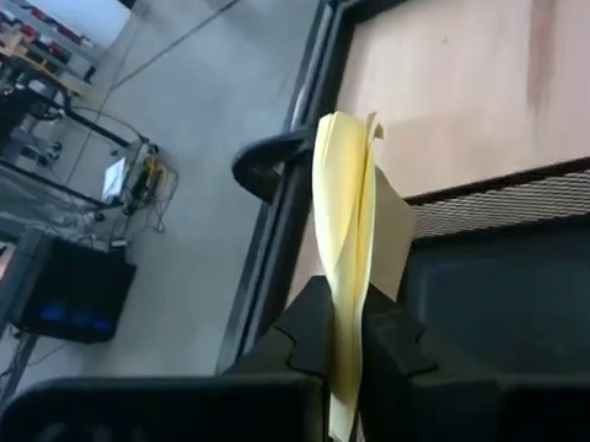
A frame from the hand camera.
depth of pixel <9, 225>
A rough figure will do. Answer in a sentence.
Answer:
The estimated depth of pixel <9, 225> from the camera is 230 cm.
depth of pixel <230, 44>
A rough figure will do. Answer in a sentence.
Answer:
The estimated depth of pixel <230, 44> from the camera is 280 cm.
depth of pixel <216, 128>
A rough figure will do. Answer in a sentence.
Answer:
The estimated depth of pixel <216, 128> from the camera is 243 cm.
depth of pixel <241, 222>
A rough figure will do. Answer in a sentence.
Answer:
The estimated depth of pixel <241, 222> from the camera is 186 cm.
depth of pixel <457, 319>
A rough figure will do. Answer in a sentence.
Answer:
The estimated depth of pixel <457, 319> from the camera is 18 cm.
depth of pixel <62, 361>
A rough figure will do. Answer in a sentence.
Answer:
The estimated depth of pixel <62, 361> from the camera is 250 cm.
